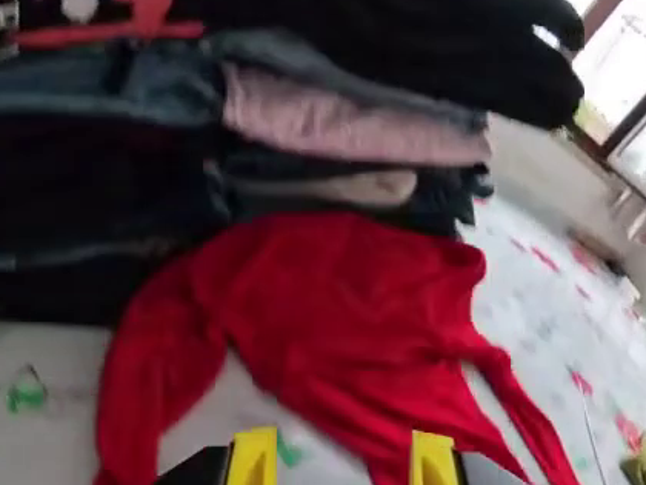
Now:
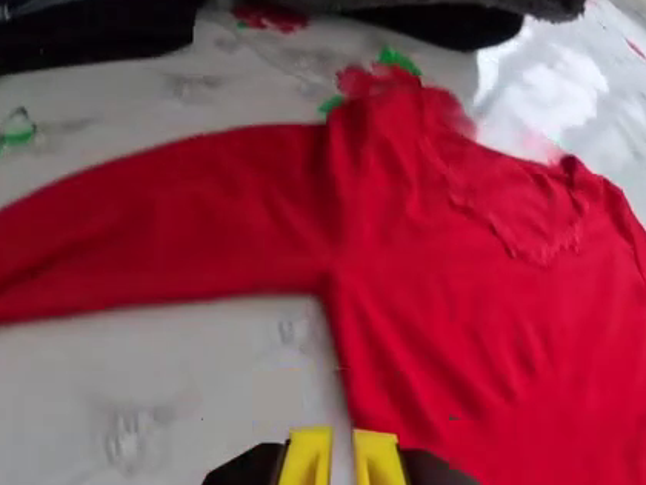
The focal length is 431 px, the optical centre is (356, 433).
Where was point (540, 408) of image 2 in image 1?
out of view
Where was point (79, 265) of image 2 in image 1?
out of view
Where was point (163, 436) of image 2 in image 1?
out of view
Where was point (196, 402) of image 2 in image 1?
out of view
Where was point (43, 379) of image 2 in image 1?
out of view
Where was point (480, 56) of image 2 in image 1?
hidden
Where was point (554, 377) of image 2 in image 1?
out of view
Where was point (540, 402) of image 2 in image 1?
out of view
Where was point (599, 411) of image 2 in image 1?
out of view
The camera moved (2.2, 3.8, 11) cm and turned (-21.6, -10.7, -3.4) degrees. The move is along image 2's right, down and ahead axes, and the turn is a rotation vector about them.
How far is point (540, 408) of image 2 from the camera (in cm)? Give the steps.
Match in image 1: out of view, so can't triangulate
Depth ~ 27.0 cm
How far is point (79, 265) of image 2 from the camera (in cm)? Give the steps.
Match in image 1: out of view, so can't triangulate
Depth ~ 19.3 cm
